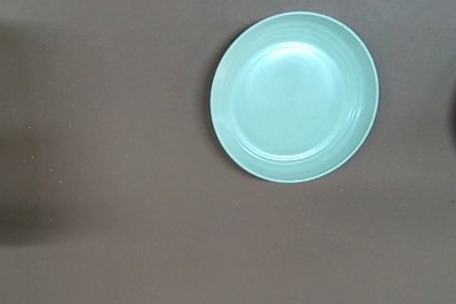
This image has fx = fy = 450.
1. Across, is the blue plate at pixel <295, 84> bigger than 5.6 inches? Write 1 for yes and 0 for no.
1
